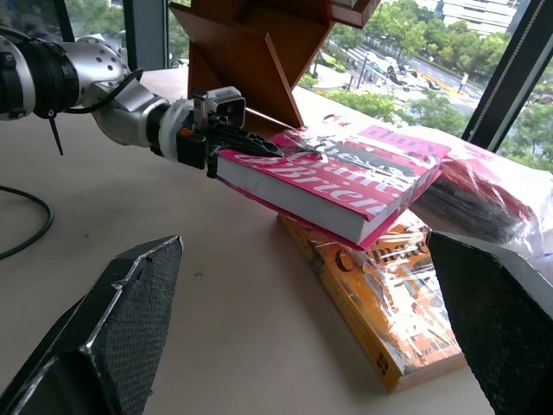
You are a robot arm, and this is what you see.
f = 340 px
Question: 5 in: is the book at pixel (x=346, y=181) farther than that from the camera?
Answer: Yes.

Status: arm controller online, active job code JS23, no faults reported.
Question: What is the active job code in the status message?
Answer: JS23

Question: Could you work out the distance between point (x=30, y=252) and the book at pixel (x=346, y=181), in inches? Tell me briefly.
Answer: They're about 11.9 in apart.

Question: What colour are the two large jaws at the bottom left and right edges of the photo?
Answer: Black

Question: Estimate the real-world distance between point (x=344, y=306) and point (x=371, y=291). (Unit: inches) Tell me briefly.
Answer: About 1.1 in, straight-line.

Question: How long would a straight line from point (x=293, y=275) to point (x=185, y=27) be, in inches? Tell me briefly.
Answer: That's roughly 13.9 in.

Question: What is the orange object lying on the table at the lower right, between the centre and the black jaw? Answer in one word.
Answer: Book

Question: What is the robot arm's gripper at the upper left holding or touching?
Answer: A pink book

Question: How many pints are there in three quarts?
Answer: Six pints

